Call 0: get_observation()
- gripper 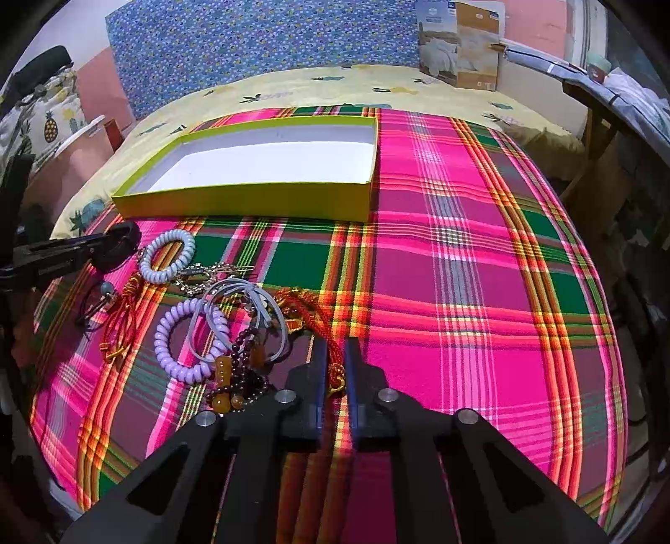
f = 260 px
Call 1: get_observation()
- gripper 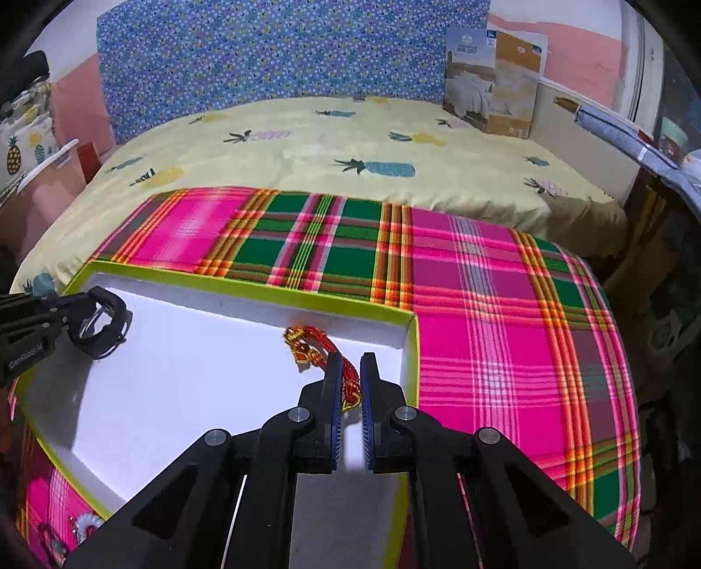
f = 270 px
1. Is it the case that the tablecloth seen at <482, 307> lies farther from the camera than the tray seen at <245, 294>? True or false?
true
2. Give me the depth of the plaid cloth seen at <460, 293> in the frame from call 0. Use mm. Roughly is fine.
146 mm
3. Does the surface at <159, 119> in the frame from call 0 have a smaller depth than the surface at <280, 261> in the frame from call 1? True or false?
false
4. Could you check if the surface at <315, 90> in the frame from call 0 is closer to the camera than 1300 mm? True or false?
true
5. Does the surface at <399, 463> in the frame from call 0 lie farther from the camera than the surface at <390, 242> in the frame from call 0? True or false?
false
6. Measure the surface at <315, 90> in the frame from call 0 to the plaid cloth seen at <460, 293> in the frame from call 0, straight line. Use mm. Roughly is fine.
965 mm
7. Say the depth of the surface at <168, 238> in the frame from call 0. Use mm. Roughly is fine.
183 mm
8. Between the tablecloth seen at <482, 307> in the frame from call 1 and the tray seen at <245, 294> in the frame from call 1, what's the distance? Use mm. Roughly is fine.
164 mm
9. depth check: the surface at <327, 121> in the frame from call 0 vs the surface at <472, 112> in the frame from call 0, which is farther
the surface at <472, 112> in the frame from call 0
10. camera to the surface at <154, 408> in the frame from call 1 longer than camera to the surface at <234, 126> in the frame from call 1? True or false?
false
